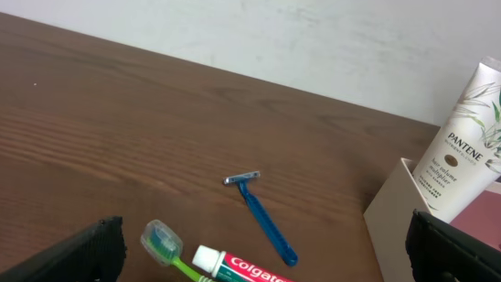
Reaching the toothbrush located at [161, 242] means the fingers travel 3 inches left, 5 inches down and 4 inches forward.
With the gripper as reference, the toothpaste tube located at [230, 269] sits to the left.
The fingertips would draw level with the toothpaste tube located at [230, 269] after a forward move of 4 inches.
